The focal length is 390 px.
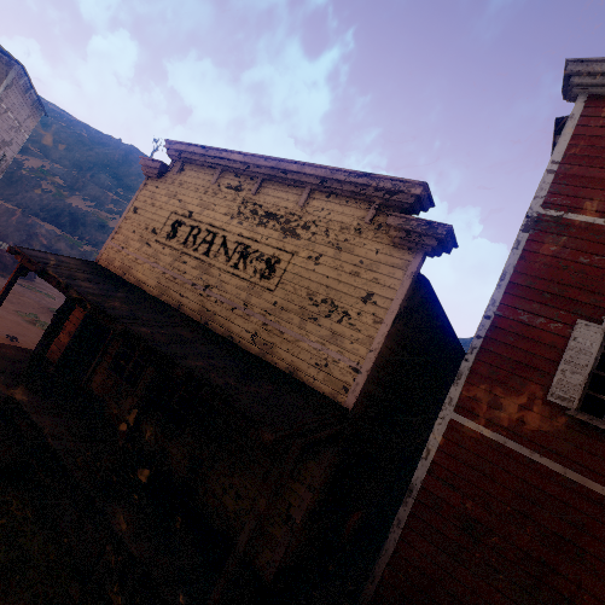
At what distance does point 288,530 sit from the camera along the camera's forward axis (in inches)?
278

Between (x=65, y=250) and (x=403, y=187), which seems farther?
(x=65, y=250)

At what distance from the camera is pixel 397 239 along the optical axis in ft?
25.7

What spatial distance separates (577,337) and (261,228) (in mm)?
6980

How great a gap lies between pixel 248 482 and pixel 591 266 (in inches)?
285

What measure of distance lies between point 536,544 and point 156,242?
436 inches

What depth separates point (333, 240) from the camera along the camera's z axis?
8676mm

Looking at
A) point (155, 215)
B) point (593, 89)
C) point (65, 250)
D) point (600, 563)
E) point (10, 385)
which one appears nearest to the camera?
point (600, 563)

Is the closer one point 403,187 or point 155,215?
point 403,187

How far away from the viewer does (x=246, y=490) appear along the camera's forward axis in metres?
7.69

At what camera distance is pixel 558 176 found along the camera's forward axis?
23.0 ft

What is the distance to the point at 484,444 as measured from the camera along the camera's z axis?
20.4 feet

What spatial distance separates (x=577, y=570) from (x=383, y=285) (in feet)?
16.5

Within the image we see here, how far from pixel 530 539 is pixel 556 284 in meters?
3.88

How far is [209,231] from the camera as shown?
10.7 meters

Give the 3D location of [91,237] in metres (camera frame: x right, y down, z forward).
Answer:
(-22.84, -7.14, 41.40)

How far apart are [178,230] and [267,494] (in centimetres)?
822

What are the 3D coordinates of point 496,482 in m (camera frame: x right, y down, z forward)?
(2.94, 2.71, 6.00)

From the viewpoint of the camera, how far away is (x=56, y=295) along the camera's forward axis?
2764cm

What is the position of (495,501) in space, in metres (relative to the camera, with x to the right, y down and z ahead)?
(2.89, 2.97, 5.94)

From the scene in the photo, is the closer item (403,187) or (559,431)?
(559,431)

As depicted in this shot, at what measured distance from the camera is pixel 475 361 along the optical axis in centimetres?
667

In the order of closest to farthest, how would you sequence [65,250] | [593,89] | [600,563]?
1. [600,563]
2. [593,89]
3. [65,250]
